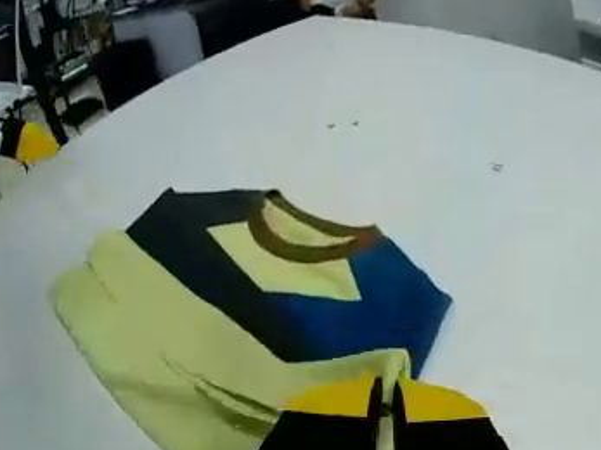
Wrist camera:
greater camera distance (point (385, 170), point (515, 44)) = Point (515, 44).
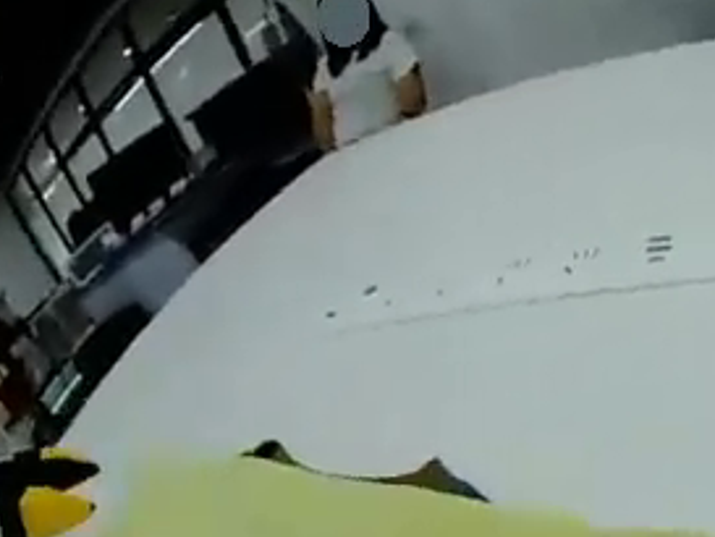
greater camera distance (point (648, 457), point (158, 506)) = Point (158, 506).
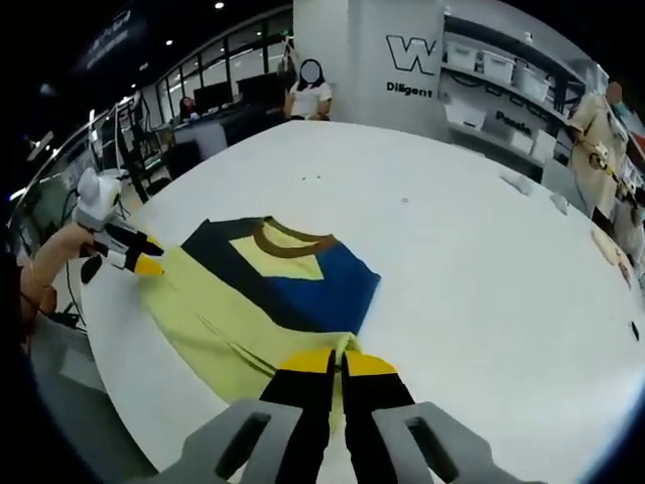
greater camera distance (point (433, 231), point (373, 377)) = Point (433, 231).
